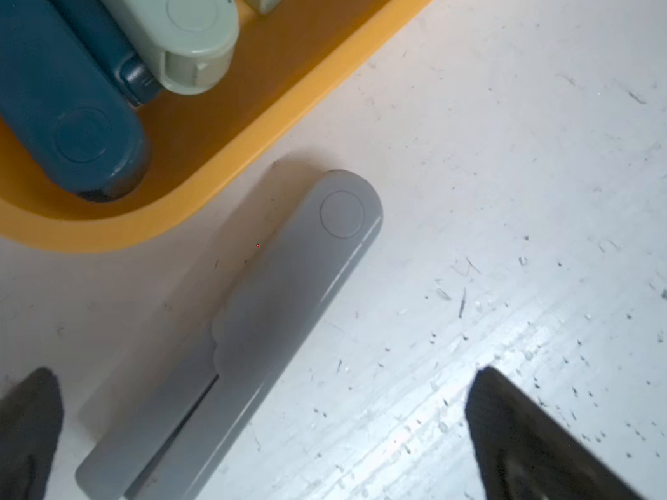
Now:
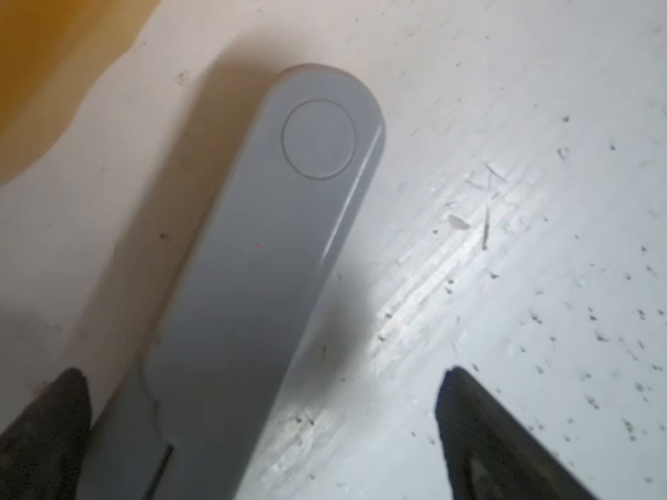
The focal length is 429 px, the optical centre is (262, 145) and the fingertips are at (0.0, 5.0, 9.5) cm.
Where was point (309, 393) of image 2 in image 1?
[327, 392]
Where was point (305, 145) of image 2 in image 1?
[333, 216]
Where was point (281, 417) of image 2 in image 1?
[303, 403]
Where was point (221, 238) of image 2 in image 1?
[273, 258]
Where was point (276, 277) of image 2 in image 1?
[301, 289]
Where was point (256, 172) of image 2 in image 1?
[302, 225]
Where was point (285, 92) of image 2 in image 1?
[327, 183]
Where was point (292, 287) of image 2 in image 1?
[310, 298]
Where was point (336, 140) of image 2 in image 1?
[352, 216]
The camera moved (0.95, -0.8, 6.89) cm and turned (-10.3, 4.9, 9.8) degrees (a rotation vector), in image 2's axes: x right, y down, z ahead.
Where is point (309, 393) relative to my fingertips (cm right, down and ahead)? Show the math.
In image 1: (327, 392)
Lens distortion: small
Without the rotation = (327, 392) rotated by (10.3, -4.9, -9.8) degrees = (317, 286)
Shift in y = 286 − 393 = -107 px
Pixels from centre = 286 − 145 = 141 px
Depth = (focal length × move down − pixels from centre × move ahead) / shift = (429 × (-0.8) − 141 × 6.89) / (-107) = (-343.2 − 971.49) / (-107) = -1314.69 / (-107) = 12.3 cm
Right of the camera ≈ 1.3 cm
Down from the camera ≈ 6.7 cm
From the fingertips = (right, down, depth) − fingertips = (1.3, 6.7, 12.3) − (0.0, 5.0, 9.5) = (1.3, 1.7, 2.8) cm
Would the fingertips close on that exact spot? no
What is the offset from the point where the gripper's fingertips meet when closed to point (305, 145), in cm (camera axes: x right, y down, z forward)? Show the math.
In image 1: (333, 216)
Lens distortion: small, but non-square pixels can throw off triangulation
Depth ≈ 9.2 cm
Right of the camera = (x − centre x) × depth / focal length = (305 − 262) × 9.2 / 429 = 0.9 cm
Down from the camera = (y − centre y) × depth / focal length = (145 − 145) × 9.2 / 429 = 0.0 cm
From the fingertips = (right, down, depth) − fingertips = (0.9, 0.0, 9.2) − (0.0, 5.0, 9.5) = (0.9, -5.0, -0.3) cm
Would the fingertips close on that exact spot? no
